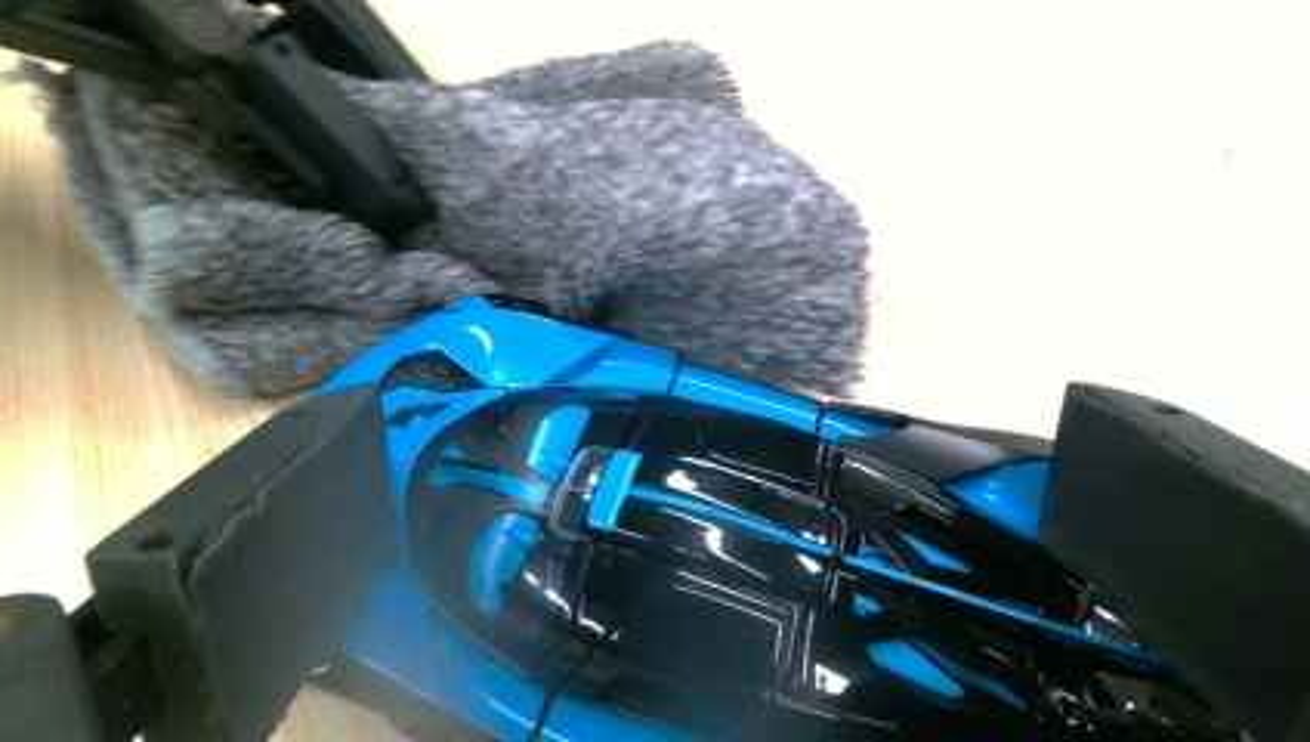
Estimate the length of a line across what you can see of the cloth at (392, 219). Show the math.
True size ≈ 14.2 cm
Edges: (85, 221), (858, 217)
Size in the image = √((858 - 85)² + (221 - 217)²) = 773 px
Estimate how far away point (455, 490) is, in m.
0.09
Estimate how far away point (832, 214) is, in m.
0.11
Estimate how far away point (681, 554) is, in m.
0.09
